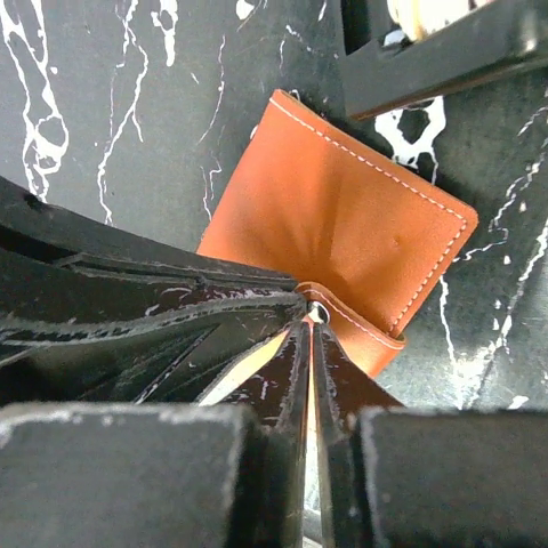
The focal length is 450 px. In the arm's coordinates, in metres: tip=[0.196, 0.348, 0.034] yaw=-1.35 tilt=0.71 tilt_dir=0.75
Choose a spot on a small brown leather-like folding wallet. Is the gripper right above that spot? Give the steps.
Small brown leather-like folding wallet: at (316, 208)
Spot straight below the gripper: (312, 337)
Offset right in the picture ≈ -0.002 m
Offset up in the picture ≈ 0.041 m
Picture right, in the arm's axes = (cos(yaw), sin(yaw)) = (cos(-1.35), sin(-1.35)) = (0.219, -0.976)
Picture up, in the arm's axes = (-sin(yaw), cos(yaw)) = (0.976, 0.219)
Move = offset right * picture right + offset up * picture up = -0.002 * (0.219, -0.976) + 0.041 * (0.976, 0.219) = (0.040, 0.011) m
Target = tip + move = (0.196, 0.348) + (0.040, 0.011) = (0.236, 0.359) m
Distance to move = sqrt(0.040^2 + 0.011^2) = 0.041 m
Lined up (within 0.02 m)? 0.041 >= 0.02, so no
